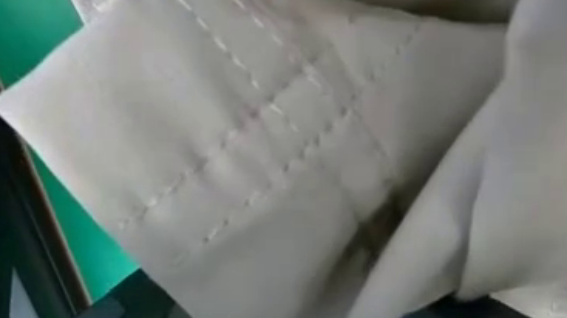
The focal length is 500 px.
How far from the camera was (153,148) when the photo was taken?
0.073 metres

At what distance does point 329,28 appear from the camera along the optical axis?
0.262ft

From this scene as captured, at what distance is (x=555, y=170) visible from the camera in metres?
0.083

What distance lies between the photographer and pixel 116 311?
6.4 cm

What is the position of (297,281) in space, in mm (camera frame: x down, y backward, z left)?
(19, -77, -2)

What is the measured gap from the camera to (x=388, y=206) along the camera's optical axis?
8.2 cm

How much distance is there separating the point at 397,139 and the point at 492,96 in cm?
1.6

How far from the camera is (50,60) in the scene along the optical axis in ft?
0.239

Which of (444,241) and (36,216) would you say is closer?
(444,241)

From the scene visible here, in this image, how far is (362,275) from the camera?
82 millimetres

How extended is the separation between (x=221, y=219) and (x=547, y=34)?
57 mm

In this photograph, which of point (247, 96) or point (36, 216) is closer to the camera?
point (247, 96)

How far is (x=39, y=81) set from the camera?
7.2 cm

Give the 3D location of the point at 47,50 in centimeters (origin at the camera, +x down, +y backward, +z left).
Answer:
(-2.3, -10.0, 5.0)

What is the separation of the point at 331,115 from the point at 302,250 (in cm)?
2.1

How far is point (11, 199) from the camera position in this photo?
0.105 metres

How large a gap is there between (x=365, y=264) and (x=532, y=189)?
28 millimetres

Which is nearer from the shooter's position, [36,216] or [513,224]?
[513,224]

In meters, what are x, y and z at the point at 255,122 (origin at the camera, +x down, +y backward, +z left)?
(-0.005, -0.075, 0.004)

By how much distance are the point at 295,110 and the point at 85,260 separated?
77mm
